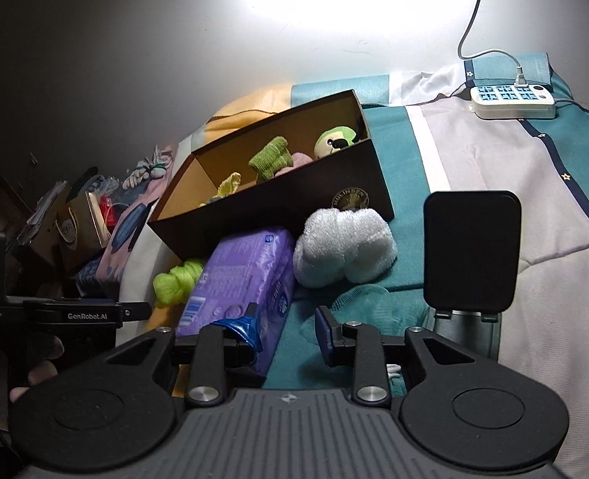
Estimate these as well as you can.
**From the camera, how far is the spot at (156,195)? No need to be exact.**
0.76 meters

**Give me the range from the camera to the spot at (323,4). No need to be exact.**
0.48 meters

**Need depth of the spot at (405,292) from the camera. No need to be exact.**
0.27 meters

**Depth estimate for the spot at (172,190), please. No need to be exact.**
0.45 meters

**Which is nearer to us in this shot, the spot at (91,266) or the spot at (452,332)?**
the spot at (452,332)

